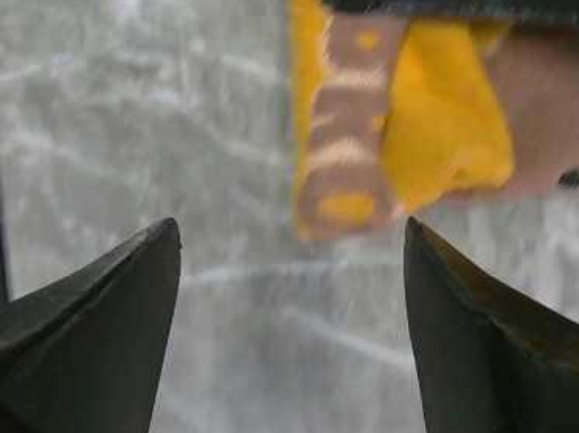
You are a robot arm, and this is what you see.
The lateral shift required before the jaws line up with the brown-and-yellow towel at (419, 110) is 3.9cm right.
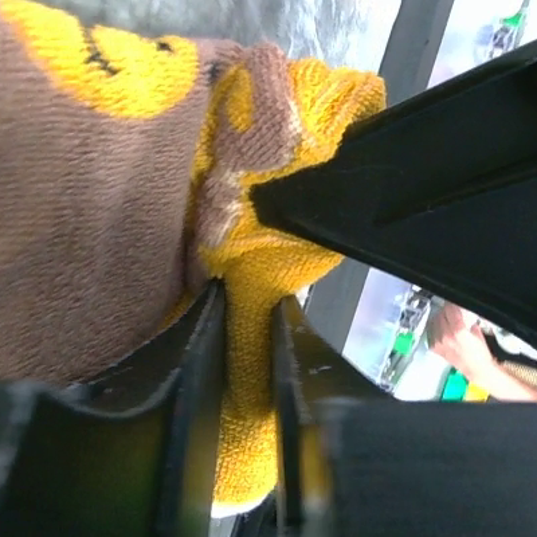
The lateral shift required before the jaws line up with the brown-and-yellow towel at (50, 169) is 2.9cm left.
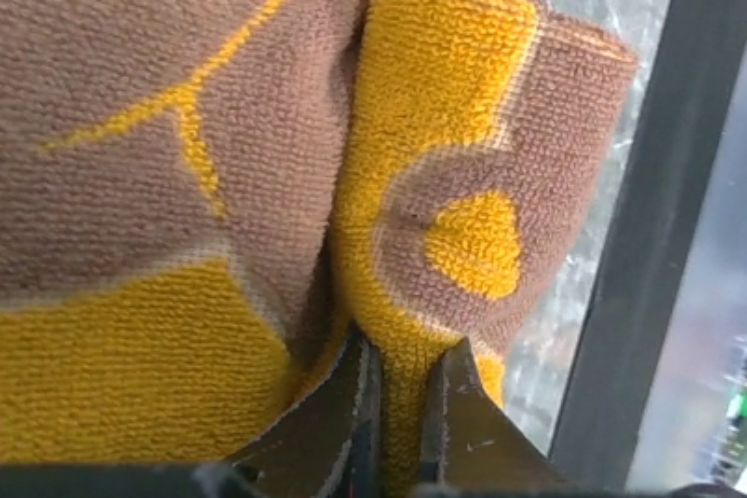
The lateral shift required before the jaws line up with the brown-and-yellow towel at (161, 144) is 3.5cm left.
